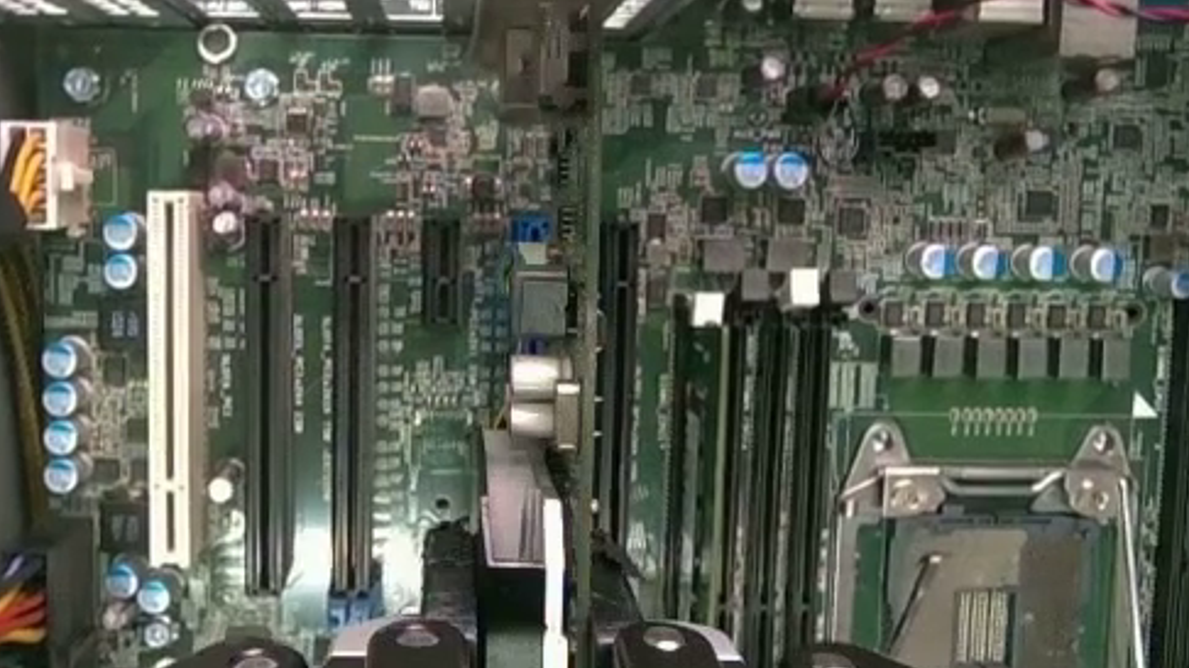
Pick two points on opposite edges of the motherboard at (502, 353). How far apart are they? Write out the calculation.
Actual size ≈ 27.5 cm
Edge pixels: (47, 326), (1171, 393)
Size in the image = √((1171 − 47)² + (393 − 326)²) = 1126 px
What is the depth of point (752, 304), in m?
0.214
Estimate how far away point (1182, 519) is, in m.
0.234
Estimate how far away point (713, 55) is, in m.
0.228
